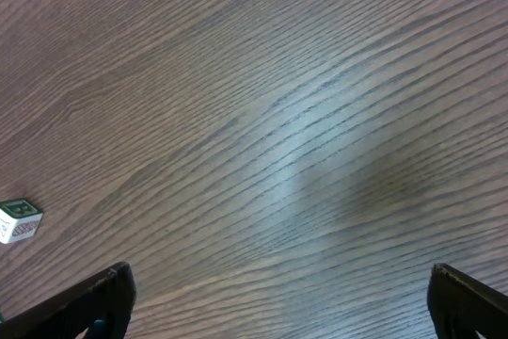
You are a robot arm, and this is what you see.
how far from the block at (15, 216) are the gripper tips right now
I need it in cm. Round it.
Approx. 33 cm

